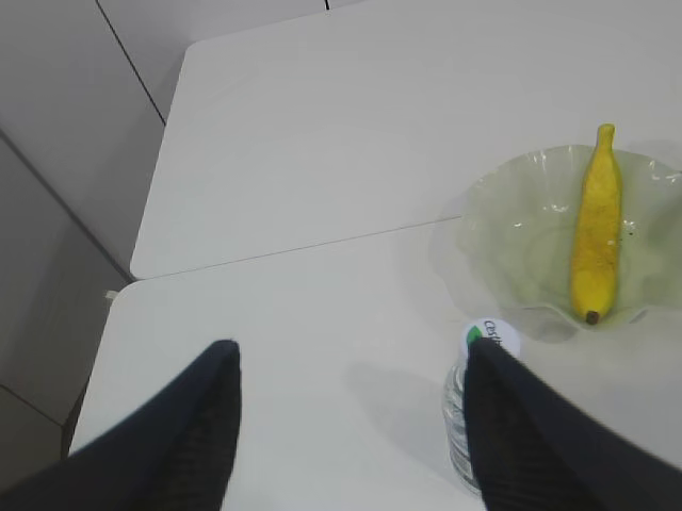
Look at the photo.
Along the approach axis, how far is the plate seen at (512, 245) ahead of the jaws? 38.6 cm forward.
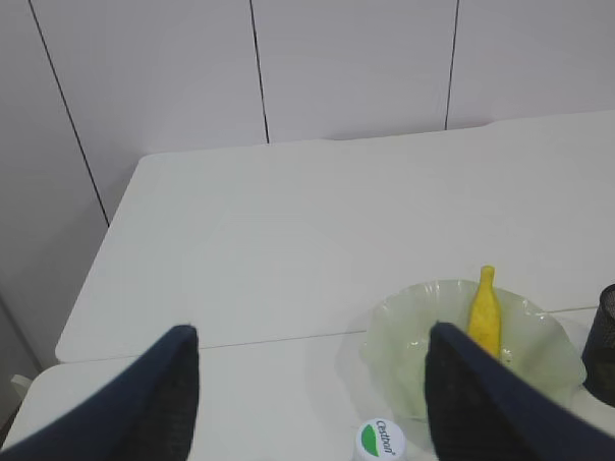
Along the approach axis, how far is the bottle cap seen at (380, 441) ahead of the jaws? 13.8 cm forward.
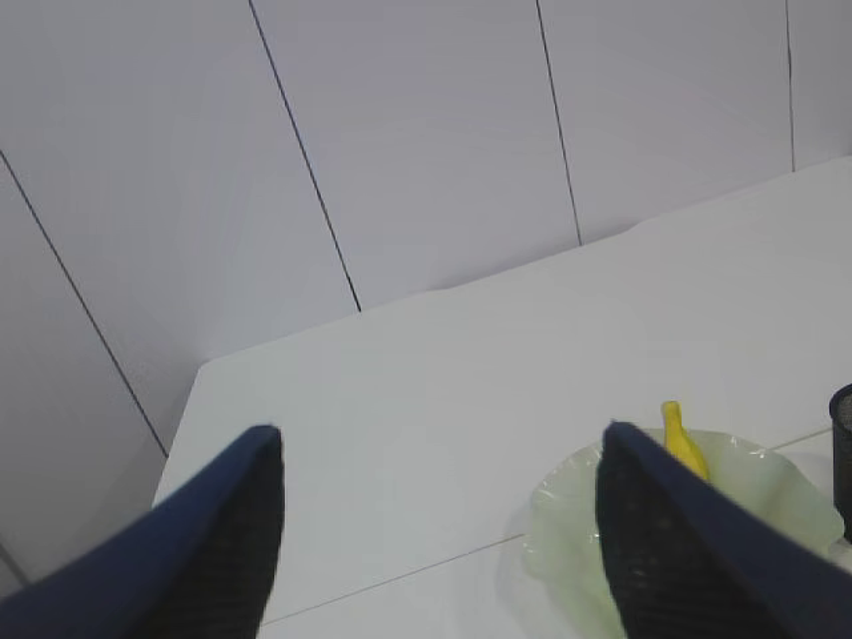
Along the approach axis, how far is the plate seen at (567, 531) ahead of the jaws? 31.8 cm forward.
